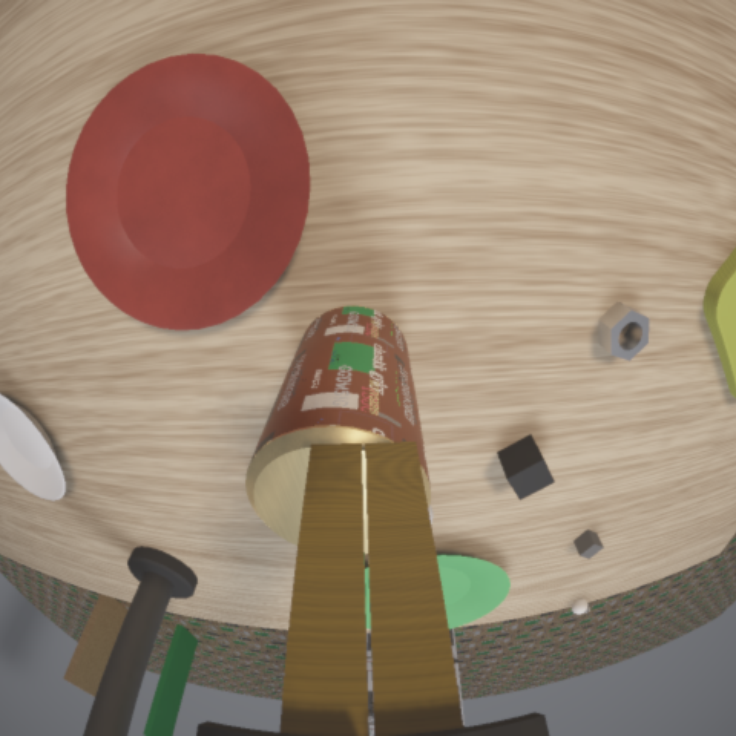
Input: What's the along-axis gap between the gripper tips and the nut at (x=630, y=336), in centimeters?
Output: 11.4 cm in the pointing direction.
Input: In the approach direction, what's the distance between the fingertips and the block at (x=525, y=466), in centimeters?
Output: Roughly 9.4 cm.
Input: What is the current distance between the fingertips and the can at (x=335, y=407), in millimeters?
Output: About 24 mm.
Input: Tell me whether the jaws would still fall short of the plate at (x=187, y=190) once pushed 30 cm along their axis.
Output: nope
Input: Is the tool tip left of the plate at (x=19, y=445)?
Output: nope
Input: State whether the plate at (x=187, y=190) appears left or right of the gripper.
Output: Left, as far as I can tell.
